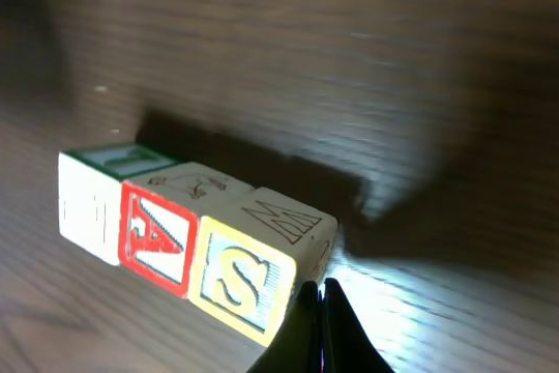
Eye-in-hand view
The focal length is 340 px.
How far does the block @ (x=93, y=167) lie from the point of view of this shot, in cm? 10.3 centimetres
How far apart sideways are the gripper tips and the block @ (x=93, y=167), and in what direction, in cm? 6.8 centimetres left
What is the up/down distance the TCP must travel in the tool frame to align with the block @ (x=93, y=167), in cm? 3.3 centimetres up
